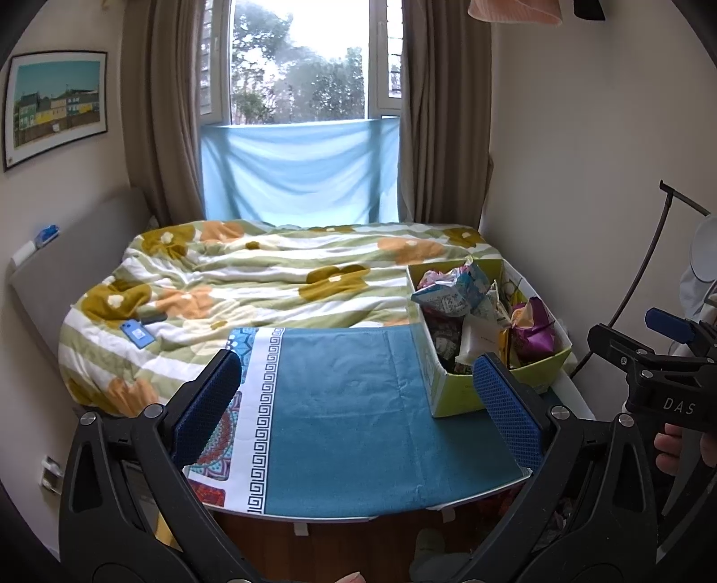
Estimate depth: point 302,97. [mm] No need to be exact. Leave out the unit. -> 1387
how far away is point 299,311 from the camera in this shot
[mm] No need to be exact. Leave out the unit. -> 962
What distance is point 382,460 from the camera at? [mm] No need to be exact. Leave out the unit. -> 363
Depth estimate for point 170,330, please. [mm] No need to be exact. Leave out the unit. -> 831
